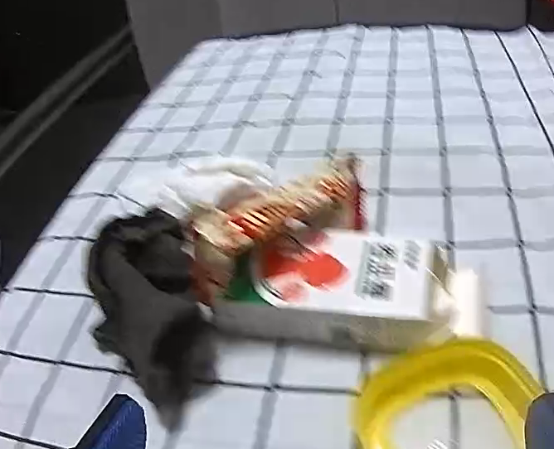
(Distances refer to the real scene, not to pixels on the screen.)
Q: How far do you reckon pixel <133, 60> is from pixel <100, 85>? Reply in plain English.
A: The actual distance between pixel <133, 60> and pixel <100, 85> is close to 14.0 cm.
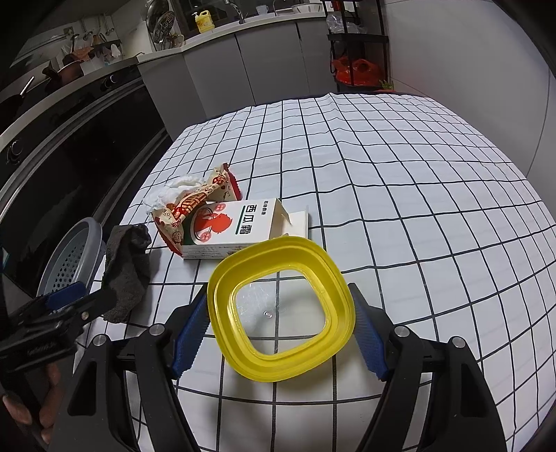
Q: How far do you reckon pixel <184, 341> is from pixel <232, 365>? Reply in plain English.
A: The actual distance between pixel <184, 341> and pixel <232, 365> is close to 3.1 cm.
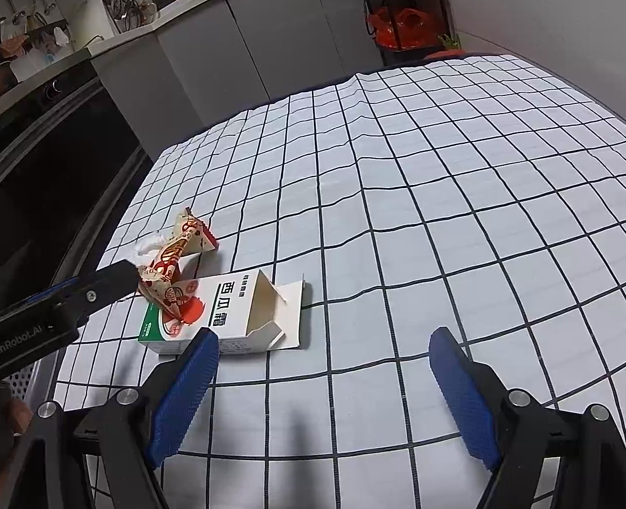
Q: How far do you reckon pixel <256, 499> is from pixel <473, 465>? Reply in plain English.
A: The actual distance between pixel <256, 499> and pixel <473, 465> is close to 11.3 cm.
